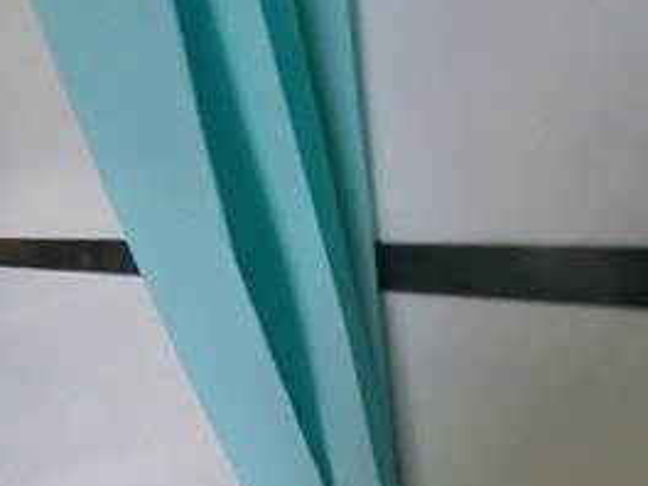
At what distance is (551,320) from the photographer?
0.212 feet

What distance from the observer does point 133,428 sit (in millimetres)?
116

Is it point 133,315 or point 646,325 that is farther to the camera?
point 133,315

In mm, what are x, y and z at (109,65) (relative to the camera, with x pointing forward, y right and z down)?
(88, -19, -15)

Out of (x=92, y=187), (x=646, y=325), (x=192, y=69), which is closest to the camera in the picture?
(x=646, y=325)

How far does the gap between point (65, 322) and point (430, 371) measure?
6.3 centimetres

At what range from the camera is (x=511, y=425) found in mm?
69

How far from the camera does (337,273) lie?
76 millimetres

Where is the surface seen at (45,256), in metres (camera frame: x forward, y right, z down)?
(0.121, -0.034, 0.002)

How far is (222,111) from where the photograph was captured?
0.079m

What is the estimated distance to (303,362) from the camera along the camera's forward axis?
8.1cm

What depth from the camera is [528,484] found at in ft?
0.227

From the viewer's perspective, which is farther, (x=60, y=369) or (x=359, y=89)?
(x=60, y=369)

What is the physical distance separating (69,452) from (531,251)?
0.293ft

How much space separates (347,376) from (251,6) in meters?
0.029

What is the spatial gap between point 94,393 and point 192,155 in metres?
0.051

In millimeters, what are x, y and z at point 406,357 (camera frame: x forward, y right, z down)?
(76, 6, 9)

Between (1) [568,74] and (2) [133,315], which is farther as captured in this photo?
(2) [133,315]

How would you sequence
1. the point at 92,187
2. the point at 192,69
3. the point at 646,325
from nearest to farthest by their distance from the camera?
the point at 646,325 < the point at 192,69 < the point at 92,187

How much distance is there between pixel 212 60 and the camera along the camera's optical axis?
0.257 feet

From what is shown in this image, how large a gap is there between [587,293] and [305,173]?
2.4 cm

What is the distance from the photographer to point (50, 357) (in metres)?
0.129
